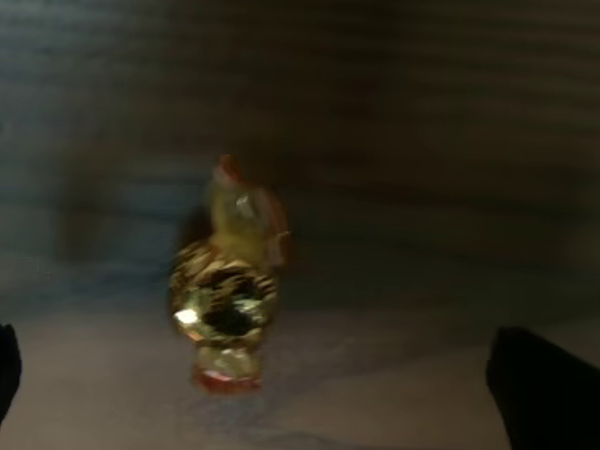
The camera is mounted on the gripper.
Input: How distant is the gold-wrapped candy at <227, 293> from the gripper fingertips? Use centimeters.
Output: about 0.9 cm
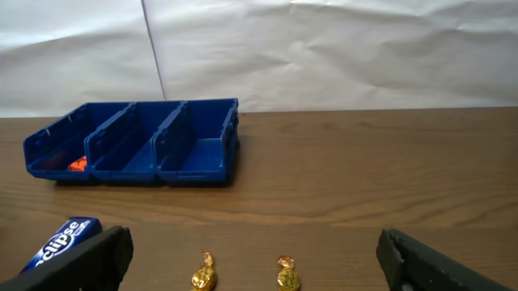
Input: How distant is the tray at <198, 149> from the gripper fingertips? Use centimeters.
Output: about 39.6 cm
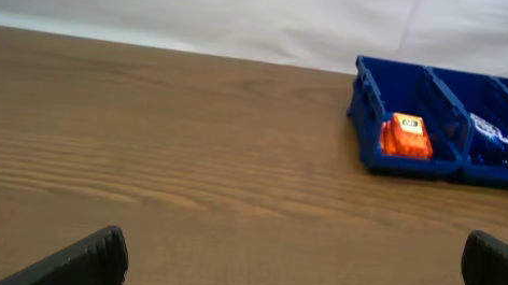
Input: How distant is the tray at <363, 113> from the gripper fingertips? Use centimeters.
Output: about 34.6 cm
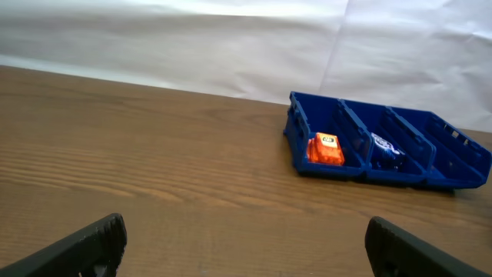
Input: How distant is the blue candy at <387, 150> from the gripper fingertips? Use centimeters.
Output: about 39.0 cm
